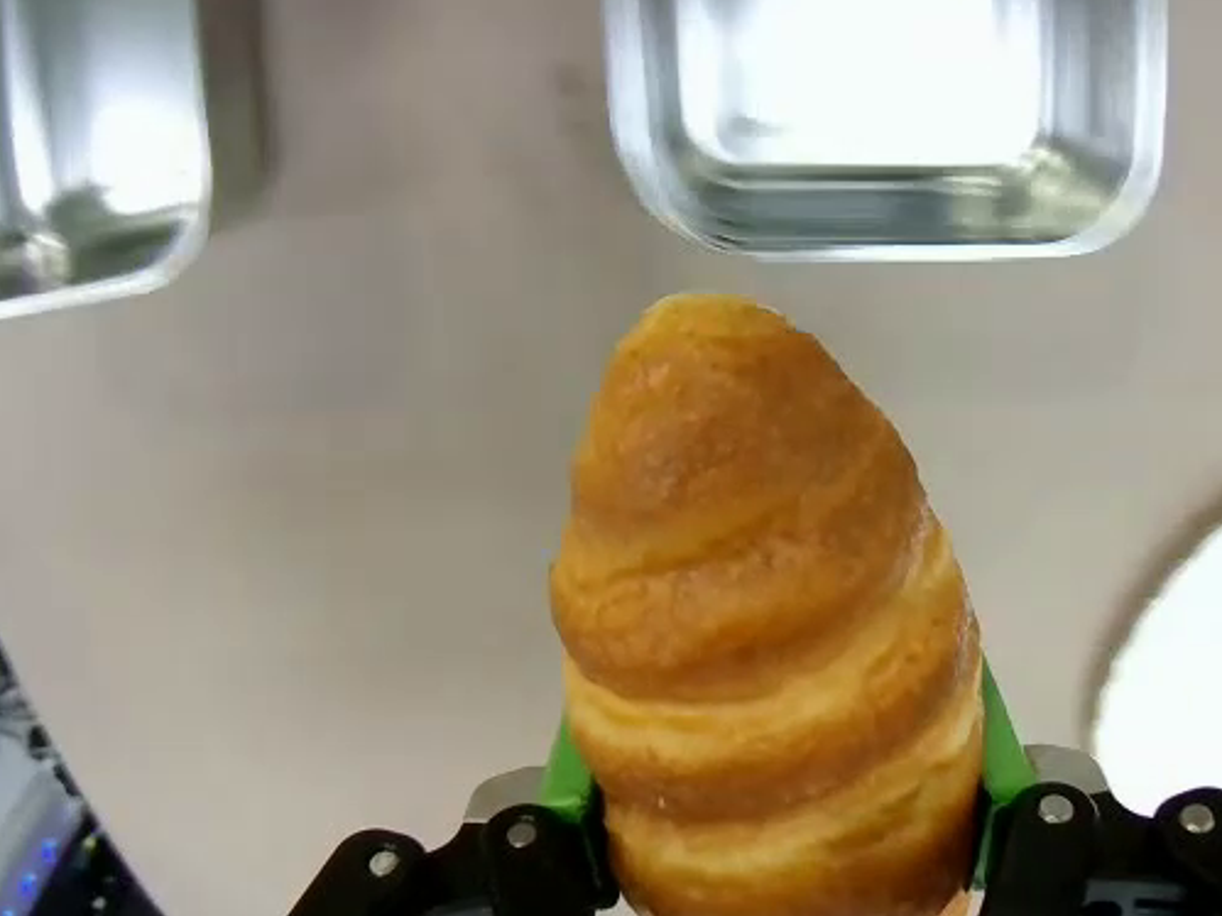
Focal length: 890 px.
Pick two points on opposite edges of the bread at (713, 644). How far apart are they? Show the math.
Real size ≈ 5.1 cm
Endpoints: (564, 644), (978, 644)
Apparent size = 978 - 564 = 414 px
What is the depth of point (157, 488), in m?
0.29
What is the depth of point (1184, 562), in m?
0.31
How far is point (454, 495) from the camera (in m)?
0.29
